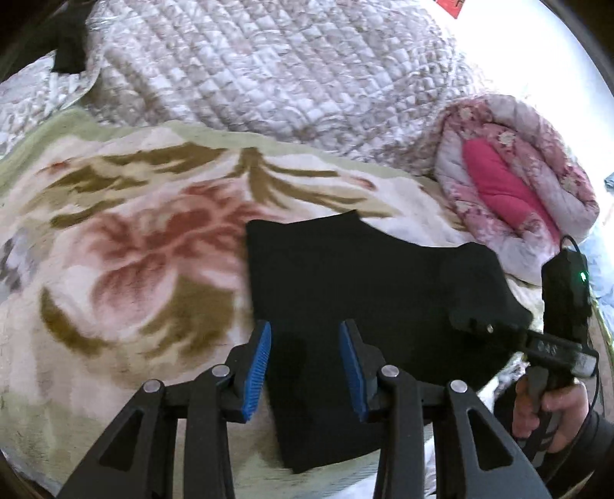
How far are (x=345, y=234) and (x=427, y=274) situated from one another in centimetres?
10.8

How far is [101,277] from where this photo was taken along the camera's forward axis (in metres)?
0.141

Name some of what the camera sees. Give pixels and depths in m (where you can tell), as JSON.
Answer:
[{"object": "quilted grey-white bedspread", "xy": [268, 69], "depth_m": 0.328}, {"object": "rolled pink floral duvet", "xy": [510, 184]}, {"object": "floral blanket", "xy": [134, 250], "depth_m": 0.173}]

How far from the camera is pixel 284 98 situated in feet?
1.201

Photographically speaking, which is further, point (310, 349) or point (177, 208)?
point (177, 208)

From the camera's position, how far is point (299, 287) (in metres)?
0.185

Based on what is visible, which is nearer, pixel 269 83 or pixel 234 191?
pixel 234 191

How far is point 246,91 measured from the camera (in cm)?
33.6

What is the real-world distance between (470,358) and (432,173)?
565mm

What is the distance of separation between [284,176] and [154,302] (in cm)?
24.9

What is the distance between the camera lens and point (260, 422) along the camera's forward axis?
117mm

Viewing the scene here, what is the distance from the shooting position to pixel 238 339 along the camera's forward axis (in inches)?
5.82

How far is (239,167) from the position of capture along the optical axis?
0.294 meters

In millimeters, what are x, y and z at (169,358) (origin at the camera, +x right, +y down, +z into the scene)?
(-85, 60, 124)

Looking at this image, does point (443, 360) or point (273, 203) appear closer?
point (443, 360)

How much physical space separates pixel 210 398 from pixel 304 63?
51.3 centimetres

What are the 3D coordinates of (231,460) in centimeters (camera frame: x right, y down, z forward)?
(-4.1, 11.2, 9.5)

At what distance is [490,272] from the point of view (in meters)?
0.283
